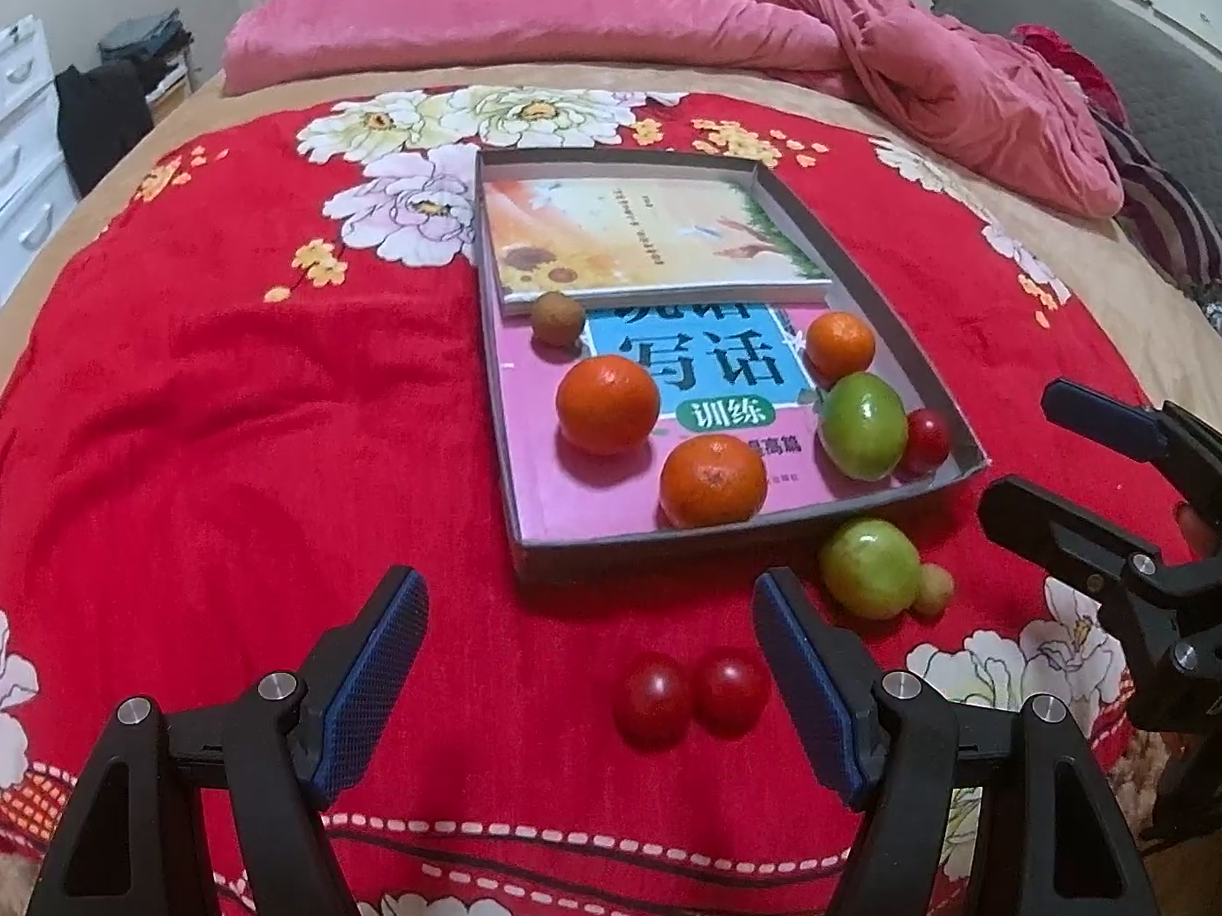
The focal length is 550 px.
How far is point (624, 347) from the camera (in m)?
0.27
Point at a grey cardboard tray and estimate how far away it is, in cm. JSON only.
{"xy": [540, 561], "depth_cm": 18.0}
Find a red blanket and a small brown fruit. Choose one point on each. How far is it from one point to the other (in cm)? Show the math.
Red blanket: pixel (240, 418), depth: about 23.0 cm
Small brown fruit: pixel (560, 322), depth: about 25.2 cm
Gap across the image: about 16.5 cm
Depth gap = 25.2 - 23.0 = 2.2 cm
Straight-line distance = sqrt(gap across the image^2 + depth gap^2) = sqrt(16.5^2 + 2.2^2) = 16.6 cm
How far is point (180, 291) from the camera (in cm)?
25.8
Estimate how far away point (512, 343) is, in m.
0.27
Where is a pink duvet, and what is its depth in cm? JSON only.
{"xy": [771, 7], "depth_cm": 61.3}
